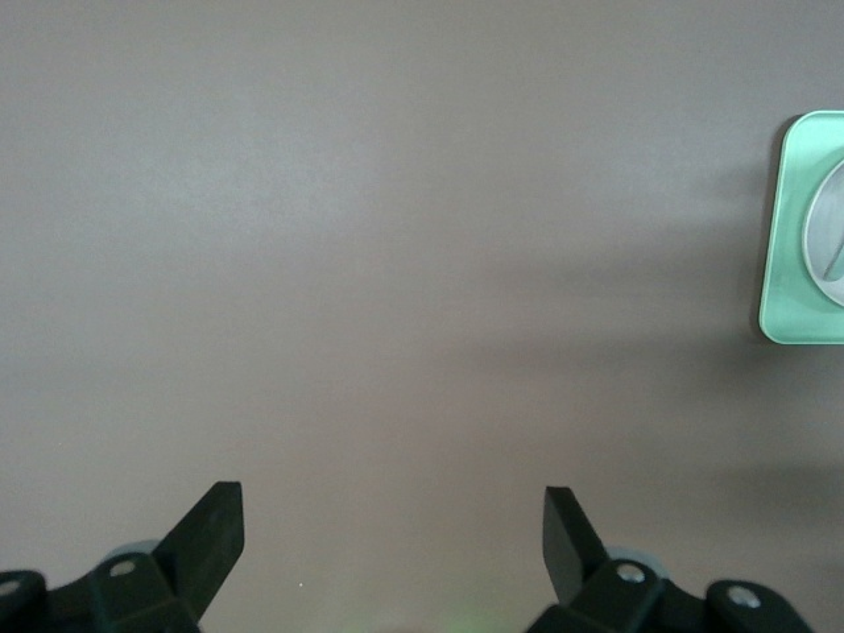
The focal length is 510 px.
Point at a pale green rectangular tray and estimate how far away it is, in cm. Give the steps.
Pixel: (798, 315)
Edges: (801, 118), (801, 343)
Size in the image = 343 - 118 = 225 px
Physical size ≈ 26.2 cm
Depth = focal length · physical size / size in the image = 510 · 26.2 / 225 = 59.4 cm
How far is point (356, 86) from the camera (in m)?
0.557
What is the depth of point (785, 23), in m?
0.554
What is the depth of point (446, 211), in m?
0.583
